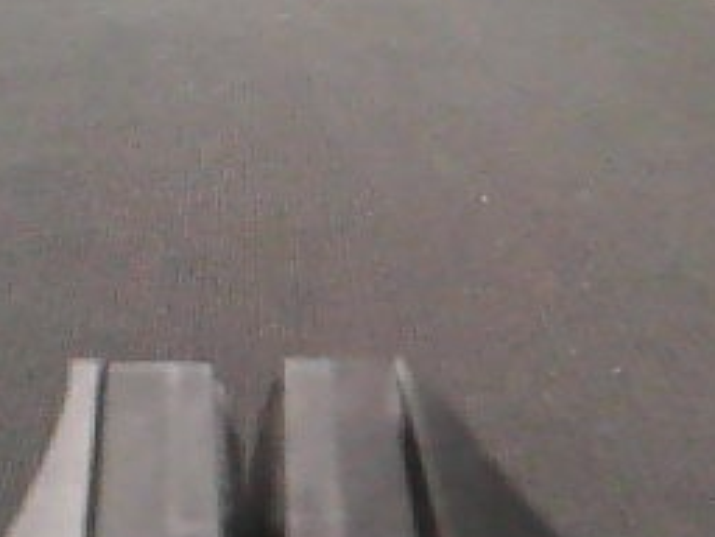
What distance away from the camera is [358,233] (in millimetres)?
534

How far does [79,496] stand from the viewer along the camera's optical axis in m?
0.097

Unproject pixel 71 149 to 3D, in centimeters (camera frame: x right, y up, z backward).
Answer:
(-12.4, 5.1, -59.2)

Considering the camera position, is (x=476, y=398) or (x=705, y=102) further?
(x=705, y=102)

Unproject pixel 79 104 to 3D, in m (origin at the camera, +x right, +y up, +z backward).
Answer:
(-0.131, 0.076, -0.643)

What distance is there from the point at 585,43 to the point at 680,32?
0.201ft

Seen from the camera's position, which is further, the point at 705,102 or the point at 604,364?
the point at 705,102

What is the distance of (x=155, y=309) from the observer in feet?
1.531

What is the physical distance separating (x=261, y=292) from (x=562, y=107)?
0.812 feet

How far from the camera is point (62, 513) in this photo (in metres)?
0.096

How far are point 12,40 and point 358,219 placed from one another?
0.939 ft

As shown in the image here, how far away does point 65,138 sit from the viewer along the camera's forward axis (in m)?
0.605

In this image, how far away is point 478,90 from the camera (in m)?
0.688

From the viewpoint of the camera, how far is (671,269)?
1.709ft

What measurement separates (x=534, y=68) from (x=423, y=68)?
0.060 metres

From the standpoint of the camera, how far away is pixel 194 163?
583 millimetres

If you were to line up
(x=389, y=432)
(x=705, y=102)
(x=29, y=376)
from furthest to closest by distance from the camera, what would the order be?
(x=705, y=102), (x=29, y=376), (x=389, y=432)

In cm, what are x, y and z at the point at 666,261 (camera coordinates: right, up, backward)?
(11.3, 0.4, -52.8)

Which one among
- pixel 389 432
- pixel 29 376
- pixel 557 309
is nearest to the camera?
pixel 389 432

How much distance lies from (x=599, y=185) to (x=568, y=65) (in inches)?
6.26

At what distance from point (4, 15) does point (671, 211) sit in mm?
406

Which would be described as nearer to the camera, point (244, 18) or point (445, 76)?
point (445, 76)

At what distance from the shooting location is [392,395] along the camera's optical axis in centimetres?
10.9
